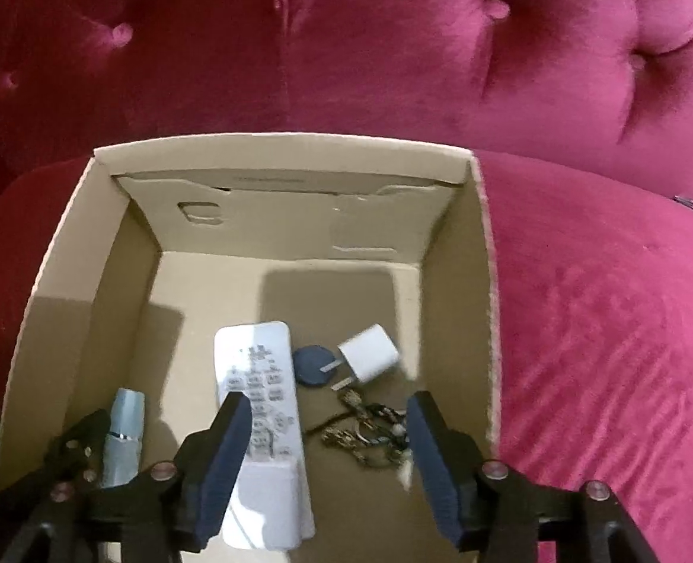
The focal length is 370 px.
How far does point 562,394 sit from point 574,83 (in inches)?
11.47

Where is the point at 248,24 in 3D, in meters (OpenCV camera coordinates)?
(-0.081, -0.226, 0.252)

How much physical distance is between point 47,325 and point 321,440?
0.173 m

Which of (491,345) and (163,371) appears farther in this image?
(163,371)

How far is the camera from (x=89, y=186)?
0.168m

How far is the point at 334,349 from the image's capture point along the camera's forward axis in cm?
23.8

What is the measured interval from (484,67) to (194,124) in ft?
0.968

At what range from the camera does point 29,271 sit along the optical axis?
10.61 inches

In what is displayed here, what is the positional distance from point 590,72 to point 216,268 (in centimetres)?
39.6

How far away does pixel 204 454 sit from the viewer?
3.10 inches

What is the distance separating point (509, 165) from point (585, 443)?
0.266 metres

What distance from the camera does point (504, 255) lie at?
0.276 metres

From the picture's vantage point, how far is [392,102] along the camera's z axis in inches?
12.51

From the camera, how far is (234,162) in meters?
0.180

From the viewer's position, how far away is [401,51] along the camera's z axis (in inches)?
10.77

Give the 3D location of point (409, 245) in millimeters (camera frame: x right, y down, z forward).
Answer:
(43, -25, 244)

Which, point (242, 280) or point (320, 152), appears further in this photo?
point (242, 280)

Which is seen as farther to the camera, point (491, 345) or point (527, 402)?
point (527, 402)

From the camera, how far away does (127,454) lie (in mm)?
183

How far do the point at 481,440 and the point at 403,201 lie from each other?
0.134m

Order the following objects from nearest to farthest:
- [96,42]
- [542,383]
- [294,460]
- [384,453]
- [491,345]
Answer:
[491,345] < [294,460] < [384,453] < [542,383] < [96,42]

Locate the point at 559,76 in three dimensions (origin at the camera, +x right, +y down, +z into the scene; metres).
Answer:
(0.208, -0.203, 0.270)

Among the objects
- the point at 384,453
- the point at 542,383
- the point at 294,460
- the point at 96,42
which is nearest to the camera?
the point at 294,460
